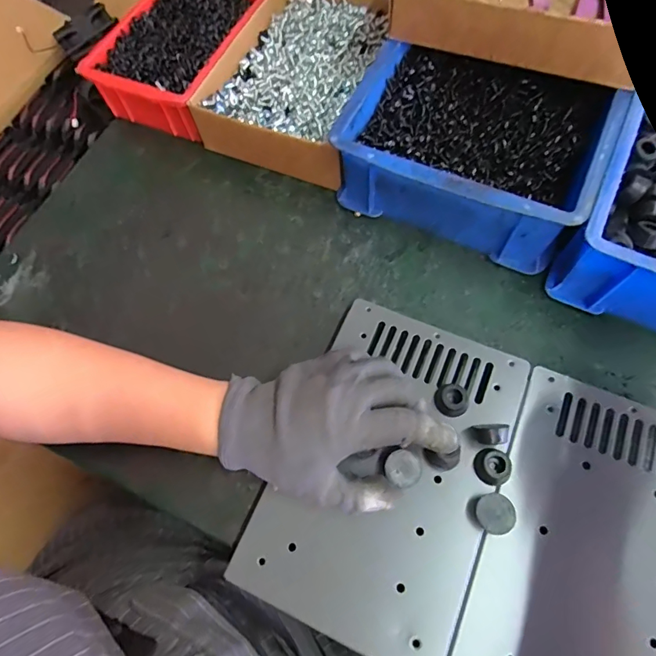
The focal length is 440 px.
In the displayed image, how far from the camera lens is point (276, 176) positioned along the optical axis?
1.481 feet

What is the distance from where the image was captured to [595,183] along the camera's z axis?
326mm

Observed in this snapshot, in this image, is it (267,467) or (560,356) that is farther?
(560,356)

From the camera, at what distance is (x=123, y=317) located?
1.309 feet

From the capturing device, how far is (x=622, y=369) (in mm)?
353

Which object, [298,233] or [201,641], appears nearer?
[201,641]

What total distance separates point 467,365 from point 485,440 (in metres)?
0.064

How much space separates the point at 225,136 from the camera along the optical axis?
43.7 centimetres

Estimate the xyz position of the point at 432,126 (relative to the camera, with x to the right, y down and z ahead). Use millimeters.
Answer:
(96, -185, 407)

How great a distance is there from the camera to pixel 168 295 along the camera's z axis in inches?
15.85

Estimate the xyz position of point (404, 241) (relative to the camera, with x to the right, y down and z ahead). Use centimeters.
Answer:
(7.1, -8.0, 41.1)

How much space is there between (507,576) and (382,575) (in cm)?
8.1

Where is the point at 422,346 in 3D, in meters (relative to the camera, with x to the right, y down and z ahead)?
(0.076, 0.015, 0.357)

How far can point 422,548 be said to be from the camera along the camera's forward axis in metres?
0.299

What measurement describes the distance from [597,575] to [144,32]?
62.5cm

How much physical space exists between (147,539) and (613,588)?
1.258 feet

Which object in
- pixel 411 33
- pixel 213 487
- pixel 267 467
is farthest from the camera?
pixel 411 33

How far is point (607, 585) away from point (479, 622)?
0.091m

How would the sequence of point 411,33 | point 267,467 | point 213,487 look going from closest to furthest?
point 267,467 → point 213,487 → point 411,33

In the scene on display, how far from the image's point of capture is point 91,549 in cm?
41.0

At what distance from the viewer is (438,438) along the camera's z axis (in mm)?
277

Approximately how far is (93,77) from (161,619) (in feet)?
1.613

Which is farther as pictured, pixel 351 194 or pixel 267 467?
pixel 351 194
